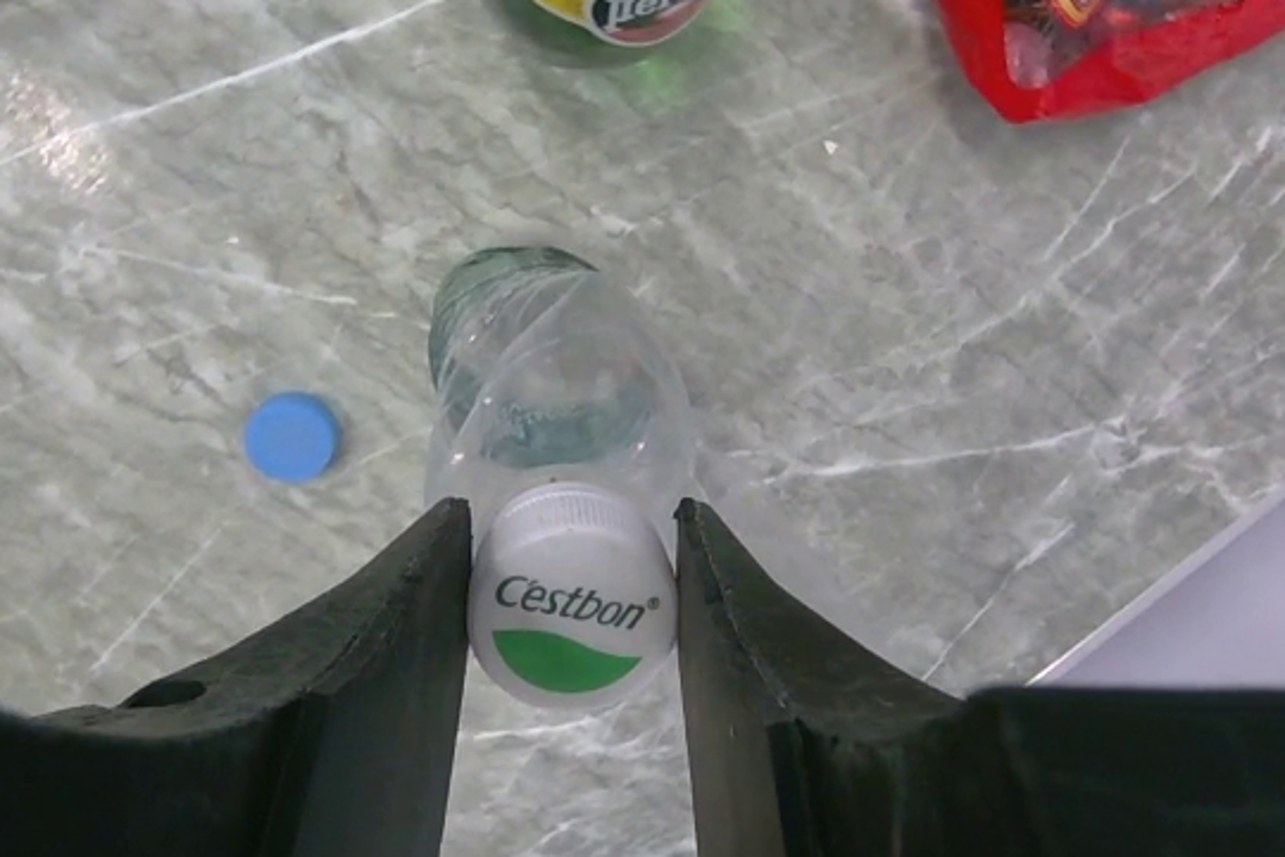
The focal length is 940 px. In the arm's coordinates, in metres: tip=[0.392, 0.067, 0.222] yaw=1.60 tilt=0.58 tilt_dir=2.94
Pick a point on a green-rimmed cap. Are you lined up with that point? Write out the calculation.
Green-rimmed cap: pixel (569, 608)
Spot straight below the gripper: (572, 522)
Gap right in the image ≈ -0.002 m
Gap up in the image ≈ -0.006 m
Image right, in the arm's axes = (cos(yaw), sin(yaw)) = (cos(1.60), sin(1.60)) = (-0.029, 1.000)
Image up, in the arm's axes = (-sin(yaw), cos(yaw)) = (-1.000, -0.029)
Move = gap right × image right + gap up × image up = -0.002 × (-0.029, 1.000) + (-0.006) × (-1.000, -0.029) = (0.006, -0.002) m
Target = tip + move = (0.392, 0.067) + (0.006, -0.002) = (0.398, 0.065) m
Length of the move = √(0.006² + (-0.002)²) = 0.006 m
Lined up (within 0.02 m)? 0.006 < 0.02, so yes
